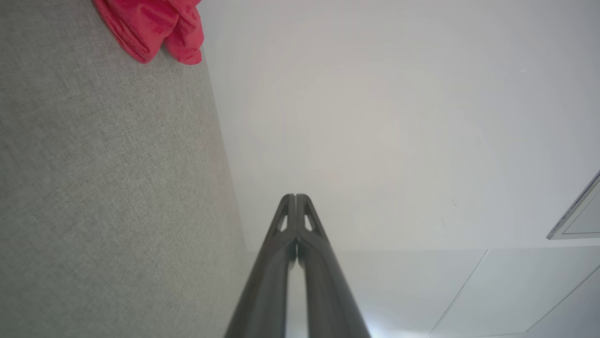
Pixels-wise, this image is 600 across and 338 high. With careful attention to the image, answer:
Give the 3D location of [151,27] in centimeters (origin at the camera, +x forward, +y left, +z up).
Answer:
(15.5, 10.4, 10.6)

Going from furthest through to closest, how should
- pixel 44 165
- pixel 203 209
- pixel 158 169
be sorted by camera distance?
pixel 203 209 → pixel 158 169 → pixel 44 165

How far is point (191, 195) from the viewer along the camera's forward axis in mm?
268

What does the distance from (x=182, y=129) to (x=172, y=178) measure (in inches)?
2.24

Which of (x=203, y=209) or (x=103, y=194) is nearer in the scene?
(x=103, y=194)

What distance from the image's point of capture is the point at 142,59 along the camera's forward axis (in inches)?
6.90

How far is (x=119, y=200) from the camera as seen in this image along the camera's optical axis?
0.163 metres

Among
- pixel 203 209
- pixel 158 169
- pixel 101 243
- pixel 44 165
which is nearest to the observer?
pixel 44 165

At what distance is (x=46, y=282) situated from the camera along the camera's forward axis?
0.381 feet

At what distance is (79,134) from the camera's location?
134 millimetres

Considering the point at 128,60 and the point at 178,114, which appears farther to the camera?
the point at 178,114

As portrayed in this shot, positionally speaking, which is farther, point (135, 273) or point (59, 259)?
point (135, 273)

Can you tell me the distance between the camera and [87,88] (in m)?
0.138

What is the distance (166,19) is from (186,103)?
0.112 m

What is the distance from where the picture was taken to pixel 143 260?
0.617 feet

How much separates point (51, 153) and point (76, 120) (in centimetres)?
2.5

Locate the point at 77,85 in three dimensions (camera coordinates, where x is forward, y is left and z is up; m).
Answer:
(0.131, 0.134, 0.056)

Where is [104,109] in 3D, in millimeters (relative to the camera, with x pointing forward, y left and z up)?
(150, 132, 47)

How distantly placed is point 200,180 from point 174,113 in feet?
0.296

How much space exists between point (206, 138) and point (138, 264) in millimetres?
178

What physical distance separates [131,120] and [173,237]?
11.7 cm

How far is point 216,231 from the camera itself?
34.2 cm

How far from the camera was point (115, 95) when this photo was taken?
0.521 feet
